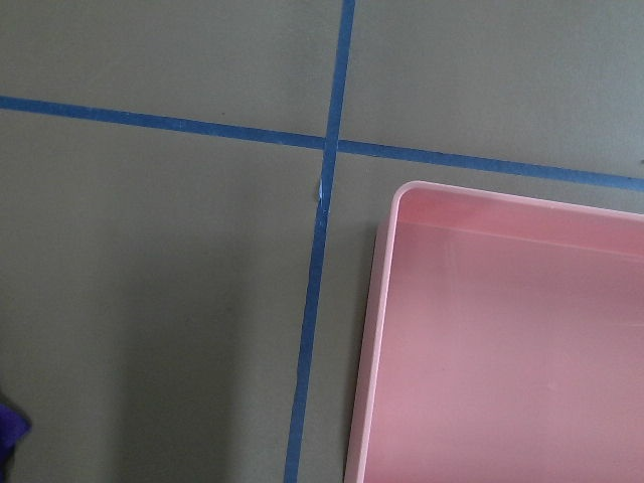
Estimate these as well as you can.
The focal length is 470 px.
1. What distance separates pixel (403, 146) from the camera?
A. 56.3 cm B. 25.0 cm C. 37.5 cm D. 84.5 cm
C. 37.5 cm
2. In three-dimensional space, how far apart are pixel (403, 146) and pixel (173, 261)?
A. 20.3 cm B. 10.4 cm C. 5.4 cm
A. 20.3 cm
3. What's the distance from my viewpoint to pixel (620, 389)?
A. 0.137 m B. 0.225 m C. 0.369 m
C. 0.369 m
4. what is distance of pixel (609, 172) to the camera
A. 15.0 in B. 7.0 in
A. 15.0 in
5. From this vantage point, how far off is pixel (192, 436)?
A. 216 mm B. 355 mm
B. 355 mm
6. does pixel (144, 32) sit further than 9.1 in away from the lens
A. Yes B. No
A. Yes
